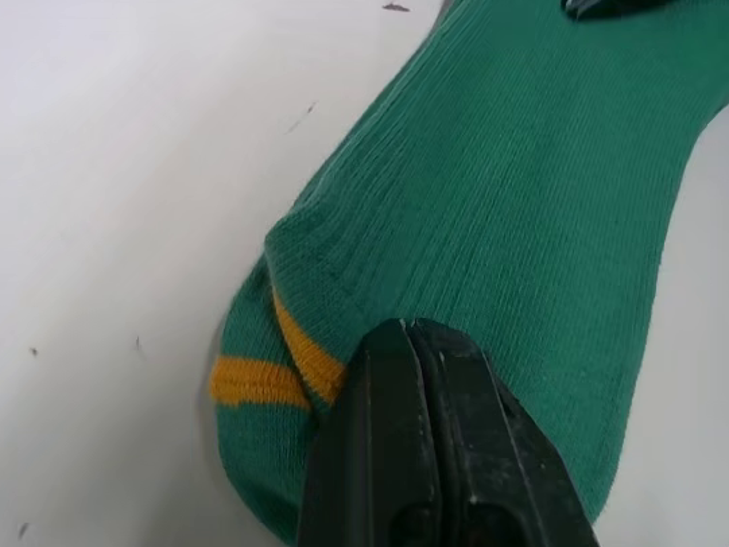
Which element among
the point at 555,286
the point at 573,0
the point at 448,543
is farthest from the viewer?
the point at 573,0

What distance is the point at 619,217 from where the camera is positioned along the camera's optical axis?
13.0cm

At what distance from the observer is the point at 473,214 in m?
0.116

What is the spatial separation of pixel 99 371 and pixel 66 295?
0.018 m

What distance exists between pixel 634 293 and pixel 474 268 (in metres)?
0.041

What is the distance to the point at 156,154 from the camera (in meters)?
0.125

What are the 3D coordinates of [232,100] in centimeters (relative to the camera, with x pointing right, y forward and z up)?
(-3.4, 13.7, 4.5)

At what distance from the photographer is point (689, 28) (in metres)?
0.171

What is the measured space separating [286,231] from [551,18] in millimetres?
112

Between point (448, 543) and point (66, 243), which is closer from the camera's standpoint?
point (448, 543)

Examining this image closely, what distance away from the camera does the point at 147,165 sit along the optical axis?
12.4cm

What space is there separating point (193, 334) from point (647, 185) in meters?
0.119

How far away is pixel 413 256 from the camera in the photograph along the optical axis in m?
0.104

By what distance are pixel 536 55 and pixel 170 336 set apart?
119 mm

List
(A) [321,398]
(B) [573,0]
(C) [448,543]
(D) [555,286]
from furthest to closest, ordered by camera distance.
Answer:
(B) [573,0] > (D) [555,286] > (A) [321,398] > (C) [448,543]

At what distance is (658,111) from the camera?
0.503ft

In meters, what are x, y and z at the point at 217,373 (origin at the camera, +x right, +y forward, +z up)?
(-0.025, 0.090, -0.017)

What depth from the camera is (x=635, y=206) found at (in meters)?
0.134

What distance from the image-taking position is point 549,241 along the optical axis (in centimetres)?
12.0

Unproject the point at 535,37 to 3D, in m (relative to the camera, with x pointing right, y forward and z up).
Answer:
(0.048, 0.148, 0.066)

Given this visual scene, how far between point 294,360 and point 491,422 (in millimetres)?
34

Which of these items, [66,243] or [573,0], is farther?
[573,0]
